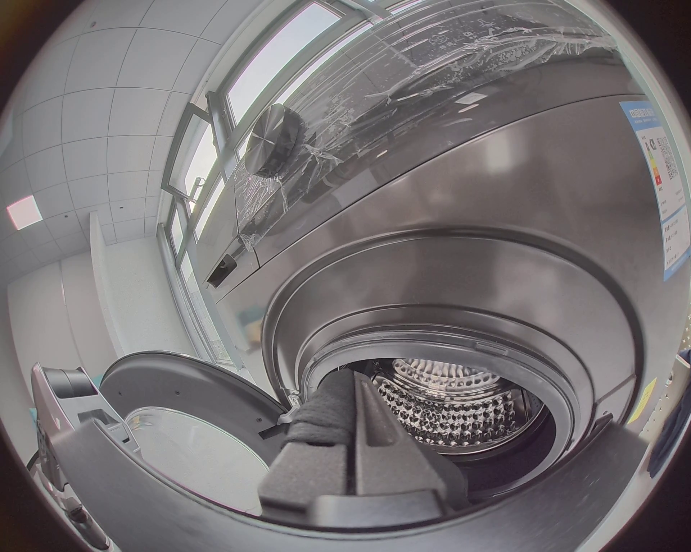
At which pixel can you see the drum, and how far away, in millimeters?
(461, 410), 366 millimeters

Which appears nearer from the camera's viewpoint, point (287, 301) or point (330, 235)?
point (330, 235)

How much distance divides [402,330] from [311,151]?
0.448ft

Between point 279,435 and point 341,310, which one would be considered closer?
point 341,310

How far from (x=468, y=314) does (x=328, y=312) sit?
109 mm

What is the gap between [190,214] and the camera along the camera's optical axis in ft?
6.92

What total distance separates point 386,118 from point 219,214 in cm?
22.5

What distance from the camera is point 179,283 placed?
273.4 cm

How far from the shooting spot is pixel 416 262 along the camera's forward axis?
0.356 ft

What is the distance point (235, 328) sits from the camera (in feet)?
0.90

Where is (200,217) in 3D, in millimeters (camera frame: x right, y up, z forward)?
(-1880, 751, 1974)

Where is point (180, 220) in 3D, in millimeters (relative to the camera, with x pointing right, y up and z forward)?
(-2403, 795, 2105)

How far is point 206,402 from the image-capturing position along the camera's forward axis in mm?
197

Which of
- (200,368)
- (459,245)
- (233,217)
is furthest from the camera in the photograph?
(200,368)

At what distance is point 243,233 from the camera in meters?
0.17

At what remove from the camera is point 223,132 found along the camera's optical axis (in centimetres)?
129.8

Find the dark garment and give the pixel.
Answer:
(323, 410)

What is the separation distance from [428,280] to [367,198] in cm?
6.2

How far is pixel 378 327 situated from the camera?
0.456 ft
